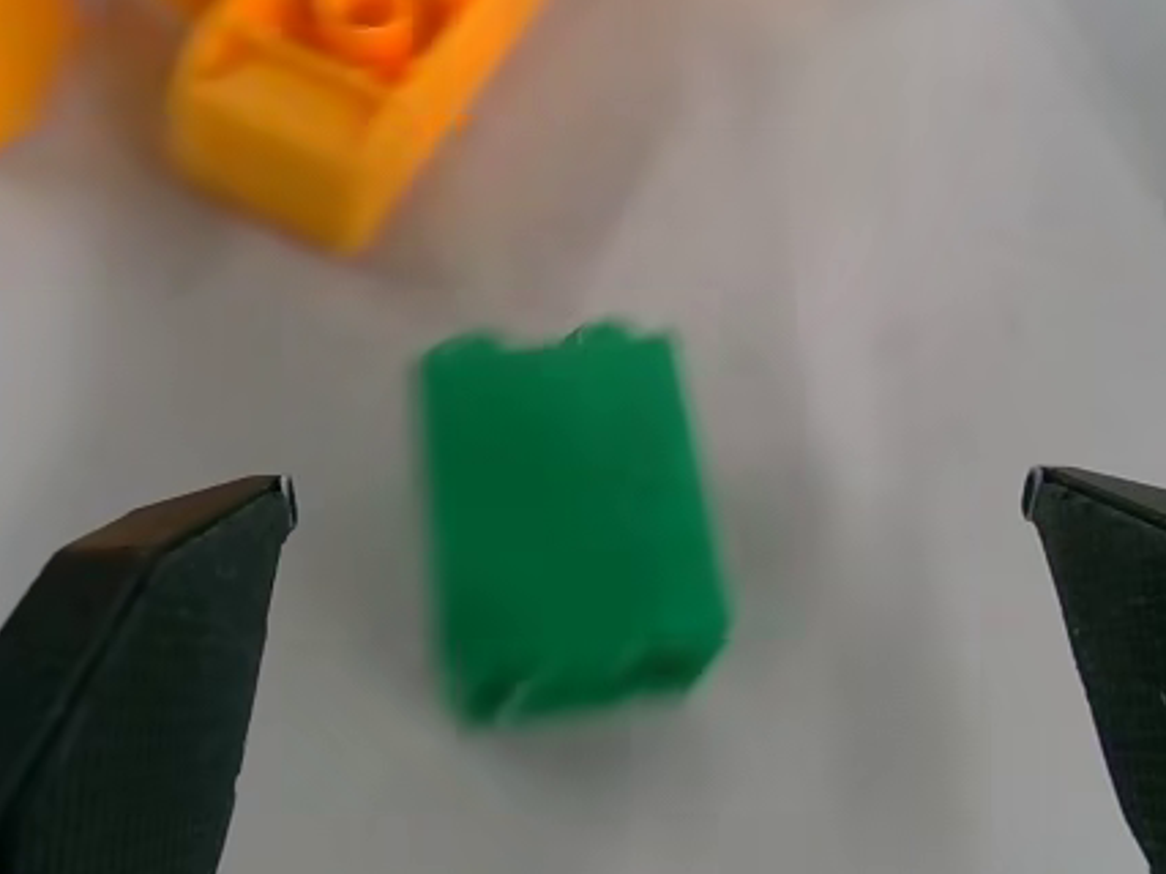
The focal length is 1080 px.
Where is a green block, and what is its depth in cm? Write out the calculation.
Position in the image: (580, 572)
Edge pixels: (558, 342), (590, 707)
Size in pixels = √((590 - 558)² + (707 - 342)²) = 366 px
Physical size ≈ 4.4 cm
Depth = focal length × physical size / size in pixels = 1080 × 4.4 / 366 = 13.0 cm
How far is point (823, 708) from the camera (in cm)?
13.6
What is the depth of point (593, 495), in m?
0.12
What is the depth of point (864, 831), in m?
0.13
